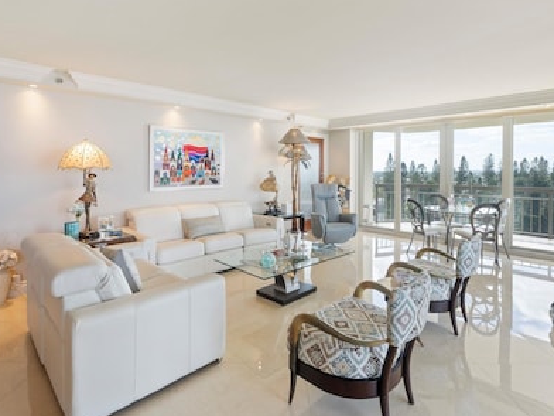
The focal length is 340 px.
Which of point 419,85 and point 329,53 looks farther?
point 419,85

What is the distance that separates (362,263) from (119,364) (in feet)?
12.0

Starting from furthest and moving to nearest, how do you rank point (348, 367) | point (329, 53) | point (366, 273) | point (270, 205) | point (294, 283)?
point (270, 205) > point (366, 273) > point (294, 283) > point (329, 53) > point (348, 367)

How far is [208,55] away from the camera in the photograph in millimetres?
3130

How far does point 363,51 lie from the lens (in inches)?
118

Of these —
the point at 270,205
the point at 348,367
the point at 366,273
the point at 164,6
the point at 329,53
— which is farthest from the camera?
the point at 270,205

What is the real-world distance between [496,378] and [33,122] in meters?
4.81

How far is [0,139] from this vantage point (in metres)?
3.45

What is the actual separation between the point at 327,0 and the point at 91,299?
231 centimetres

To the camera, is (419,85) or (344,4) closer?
(344,4)

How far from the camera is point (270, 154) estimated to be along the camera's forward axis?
627 cm

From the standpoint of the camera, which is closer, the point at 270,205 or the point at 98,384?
the point at 98,384

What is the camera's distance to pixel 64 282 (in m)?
1.82

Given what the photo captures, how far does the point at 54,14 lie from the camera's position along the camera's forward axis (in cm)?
227

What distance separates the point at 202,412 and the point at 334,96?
14.0 ft

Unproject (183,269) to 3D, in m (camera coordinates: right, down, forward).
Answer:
(-1.11, 0.70, 4.03)

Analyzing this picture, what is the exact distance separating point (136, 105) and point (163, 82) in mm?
595

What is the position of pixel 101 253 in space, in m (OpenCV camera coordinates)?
(-1.27, 0.32, 2.44)

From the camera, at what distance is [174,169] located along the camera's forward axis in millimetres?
4868

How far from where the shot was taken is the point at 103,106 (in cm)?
414

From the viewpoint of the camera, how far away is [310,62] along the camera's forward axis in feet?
11.0

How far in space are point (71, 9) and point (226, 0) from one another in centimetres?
109

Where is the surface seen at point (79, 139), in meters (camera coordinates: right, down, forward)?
(-2.39, -0.85, 3.99)
